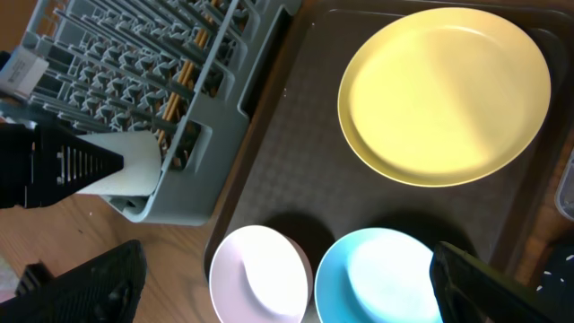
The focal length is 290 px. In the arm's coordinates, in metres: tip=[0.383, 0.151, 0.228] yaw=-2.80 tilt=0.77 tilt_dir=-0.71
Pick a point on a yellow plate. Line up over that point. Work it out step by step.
Yellow plate: at (445, 89)
Spot straight below the gripper: (380, 239)
Error right in the picture ≈ 0.072 m
Error up in the picture ≈ 0.151 m
Picture right, in the arm's axes = (cos(yaw), sin(yaw)) = (cos(-2.80), sin(-2.80)) = (-0.942, -0.335)
Picture up, in the arm's axes = (-sin(yaw), cos(yaw)) = (0.335, -0.942)
Move = error right · picture right + error up · picture up = 0.072 · (-0.942, -0.335) + 0.151 · (0.335, -0.942) = (-0.017, -0.166) m
New position = tip + move = (0.383, 0.151) + (-0.017, -0.166) = (0.366, -0.015) m
Distance to move = √((-0.017)² + (-0.166)²) = 0.167 m
Lined up before moving (within 0.02 m)? 0.167 ≥ 0.02, so no
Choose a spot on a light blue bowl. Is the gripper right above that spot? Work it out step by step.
Light blue bowl: at (373, 287)
Spot straight below the gripper: (380, 239)
Error right in the picture ≈ -0.012 m
Error up in the picture ≈ -0.049 m
Picture right, in the arm's axes = (cos(yaw), sin(yaw)) = (cos(-2.80), sin(-2.80)) = (-0.942, -0.335)
Picture up, in the arm's axes = (-sin(yaw), cos(yaw)) = (0.335, -0.942)
Move = error right · picture right + error up · picture up = -0.012 · (-0.942, -0.335) + (-0.049) · (0.335, -0.942) = (-0.005, 0.050) m
New position = tip + move = (0.383, 0.151) + (-0.005, 0.050) = (0.378, 0.201) m
Distance to move = √((-0.005)² + 0.050²) = 0.050 m
Lined up (within 0.02 m)? 0.050 ≥ 0.02, so no
